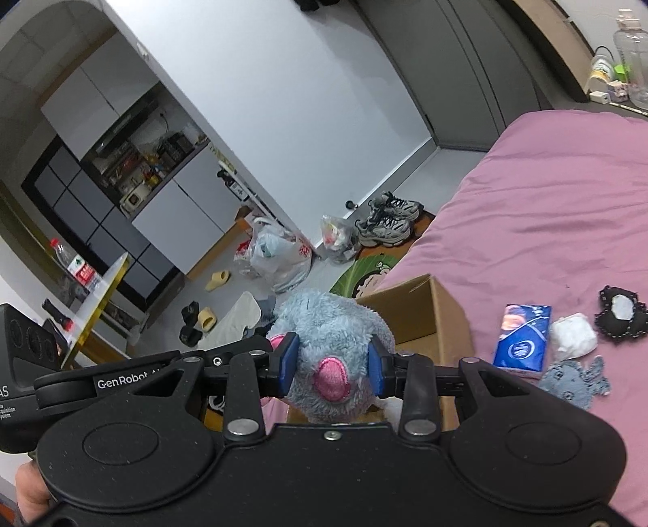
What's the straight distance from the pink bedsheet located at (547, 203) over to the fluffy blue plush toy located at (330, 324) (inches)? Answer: 14.5
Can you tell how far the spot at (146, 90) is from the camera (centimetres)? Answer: 174.9
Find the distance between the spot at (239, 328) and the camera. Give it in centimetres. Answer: 143.0
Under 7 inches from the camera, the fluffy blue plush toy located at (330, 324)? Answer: yes
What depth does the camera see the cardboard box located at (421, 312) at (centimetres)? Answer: 30.0
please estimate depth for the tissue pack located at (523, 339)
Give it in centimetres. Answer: 24.0
